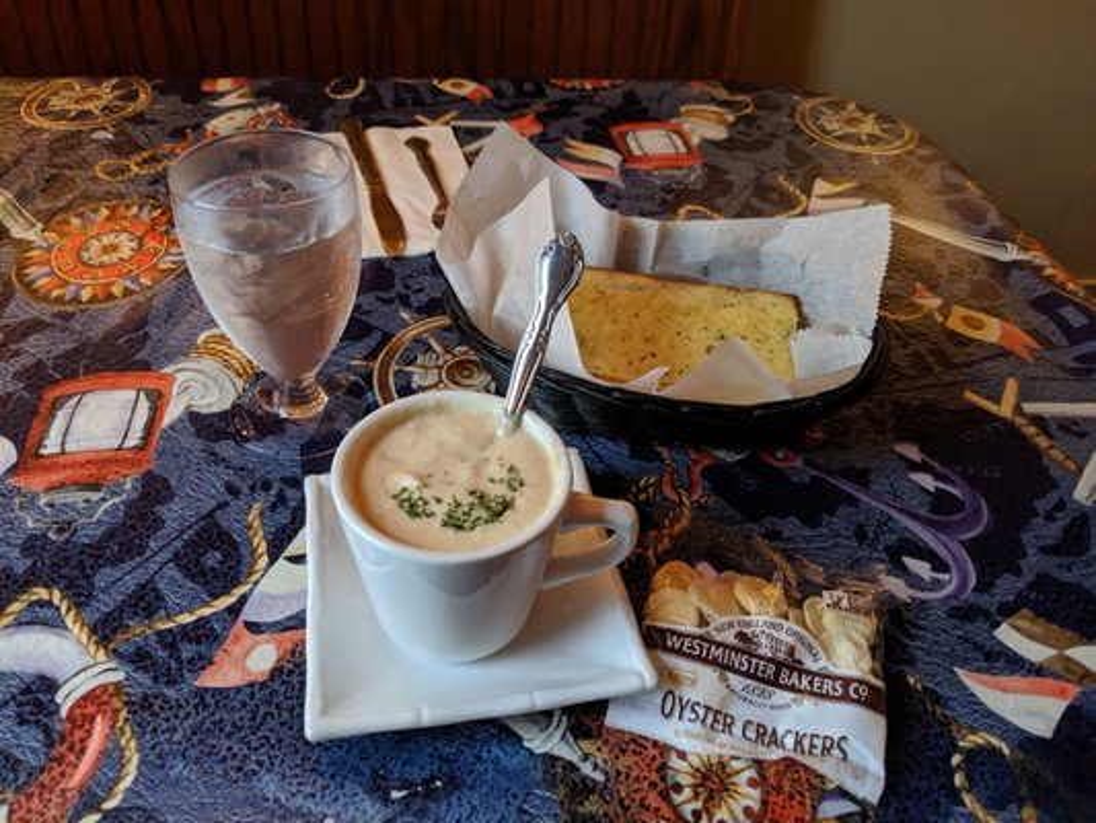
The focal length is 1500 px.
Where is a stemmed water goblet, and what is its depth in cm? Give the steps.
Pixel: (276, 274)
Opposite edges: (251, 134), (305, 455)
Size in the image = sqrt((305 - 251)^2 + (455 - 134)^2) = 326 px
Physical size: about 15.5 cm
Depth = focal length * physical size / size in the image = 1500 * 15.5 / 326 = 71.3 cm
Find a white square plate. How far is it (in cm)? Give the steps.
Pixel: (441, 694)
Opposite edges: (309, 640), (646, 653)
Size in the image = sqrt((646 - 309)^2 + (653 - 640)^2) = 337 px
Physical size: about 13.6 cm
Depth = focal length * physical size / size in the image = 1500 * 13.6 / 337 = 60.5 cm
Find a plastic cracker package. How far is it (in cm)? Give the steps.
Pixel: (765, 675)
Opposite edges: (650, 589), (883, 760)
Size in the image = sqrt((883 - 650)^2 + (760 - 589)^2) = 289 px
Physical size: about 11.8 cm
Depth = focal length * physical size / size in the image = 1500 * 11.8 / 289 = 61.2 cm
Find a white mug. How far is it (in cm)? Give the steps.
Pixel: (471, 577)
Opposite edges: (352, 548), (632, 544)
Size in the image = sqrt((632 - 352)^2 + (548 - 544)^2) = 280 px
Physical size: about 10.8 cm
Depth = focal length * physical size / size in the image = 1500 * 10.8 / 280 = 57.9 cm
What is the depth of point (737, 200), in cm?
93.6
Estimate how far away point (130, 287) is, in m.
0.82
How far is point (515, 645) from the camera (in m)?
0.61
